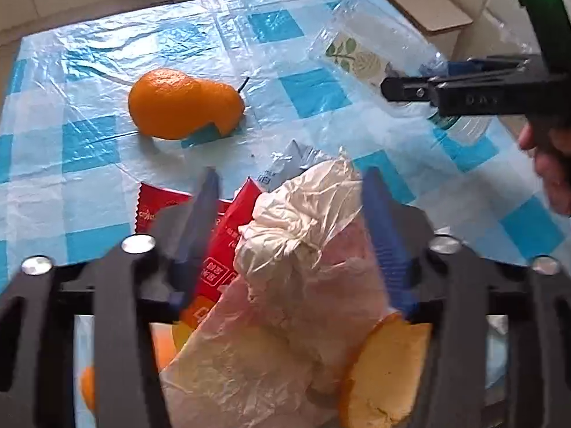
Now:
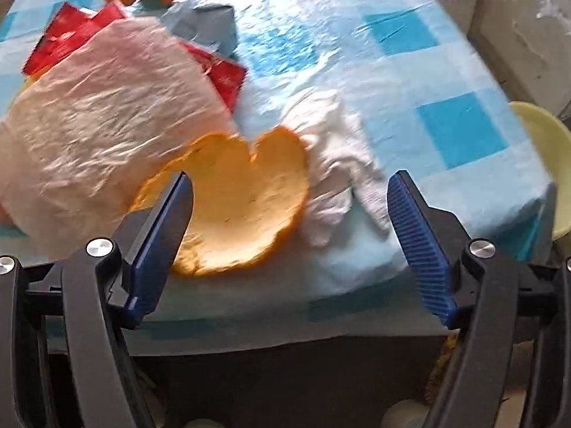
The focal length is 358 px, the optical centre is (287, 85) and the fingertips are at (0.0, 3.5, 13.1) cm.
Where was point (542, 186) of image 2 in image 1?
out of view
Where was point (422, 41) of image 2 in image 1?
[488, 153]
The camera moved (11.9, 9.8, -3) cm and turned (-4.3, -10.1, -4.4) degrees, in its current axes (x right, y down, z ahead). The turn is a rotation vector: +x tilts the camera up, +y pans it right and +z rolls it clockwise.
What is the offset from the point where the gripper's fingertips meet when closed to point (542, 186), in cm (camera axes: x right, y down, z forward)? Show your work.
Same point in image 1: out of view, so can't triangulate
Depth by eye ≈ 19.9 cm
Right of the camera ≈ 18.0 cm
Down from the camera ≈ 7.2 cm
From the fingertips = (right, down, depth) − fingertips = (18.0, 7.2, 19.9) − (0.0, 3.5, 13.1) = (18.0, 3.7, 6.8) cm
If I closed now, would that point be between the fingertips? no
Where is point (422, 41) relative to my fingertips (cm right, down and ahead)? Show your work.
Same point in image 1: (488, 153)
Lens distortion: too large to triangulate
Depth by eye ≈ 30.7 cm
Right of the camera ≈ 12.2 cm
Down from the camera ≈ -4.0 cm
From the fingertips = (right, down, depth) − fingertips = (12.2, -4.0, 30.7) − (0.0, 3.5, 13.1) = (12.2, -7.5, 17.6) cm
If I closed now, would that point be between the fingertips? no
